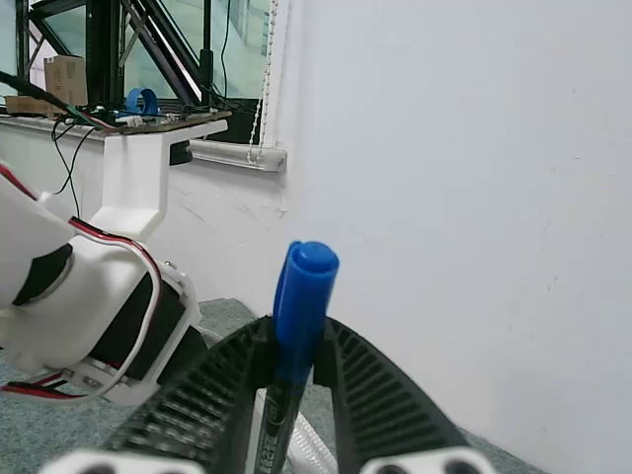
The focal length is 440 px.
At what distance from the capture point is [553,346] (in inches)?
17.79

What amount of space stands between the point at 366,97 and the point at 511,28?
177 mm

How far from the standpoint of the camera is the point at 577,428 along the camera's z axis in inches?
17.57

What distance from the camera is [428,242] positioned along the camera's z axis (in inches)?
20.85

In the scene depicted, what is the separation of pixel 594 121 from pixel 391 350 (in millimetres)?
346

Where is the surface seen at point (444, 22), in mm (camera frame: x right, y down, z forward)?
(127, -229, 475)

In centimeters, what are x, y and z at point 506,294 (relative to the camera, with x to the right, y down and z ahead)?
(19.3, 6.1, 47.7)

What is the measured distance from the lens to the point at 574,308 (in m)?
0.435

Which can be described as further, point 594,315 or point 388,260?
point 388,260

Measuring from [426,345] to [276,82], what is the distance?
0.418 meters

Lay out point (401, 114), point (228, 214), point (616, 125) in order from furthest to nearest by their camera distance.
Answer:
point (228, 214), point (401, 114), point (616, 125)

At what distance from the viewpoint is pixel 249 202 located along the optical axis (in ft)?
2.412

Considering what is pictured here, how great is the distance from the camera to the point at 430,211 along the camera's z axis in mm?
521

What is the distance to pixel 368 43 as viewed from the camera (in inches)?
21.18

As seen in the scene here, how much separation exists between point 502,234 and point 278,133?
353 millimetres

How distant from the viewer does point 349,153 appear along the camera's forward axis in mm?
583

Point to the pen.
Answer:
[304,287]

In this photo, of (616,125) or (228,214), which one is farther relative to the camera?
(228,214)
